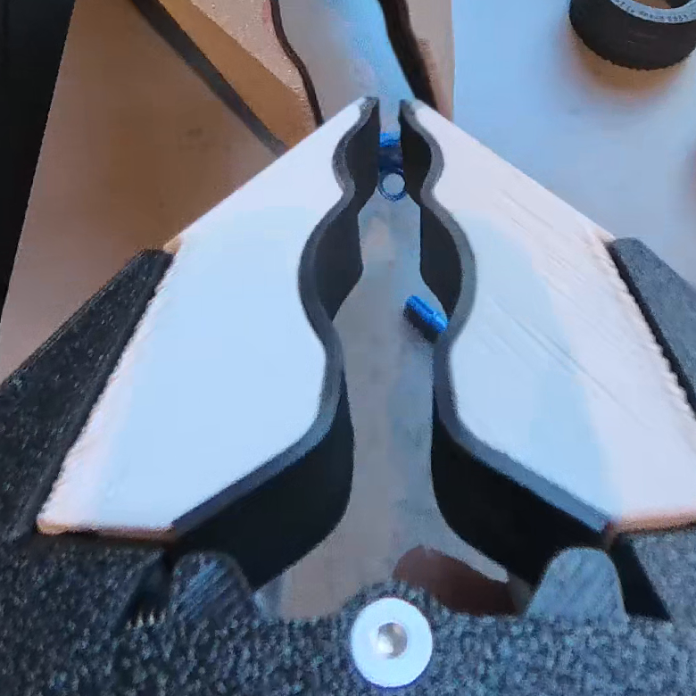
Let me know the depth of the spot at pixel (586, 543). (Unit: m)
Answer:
About 0.068 m.
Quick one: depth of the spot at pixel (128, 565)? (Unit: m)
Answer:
About 0.067 m.
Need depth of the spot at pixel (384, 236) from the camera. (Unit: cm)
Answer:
About 19.7 cm.
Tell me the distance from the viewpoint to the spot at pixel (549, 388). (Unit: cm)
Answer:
About 7.8 cm.
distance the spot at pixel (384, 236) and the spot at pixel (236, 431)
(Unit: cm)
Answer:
About 12.9 cm.
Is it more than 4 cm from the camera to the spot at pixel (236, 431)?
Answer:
Yes.
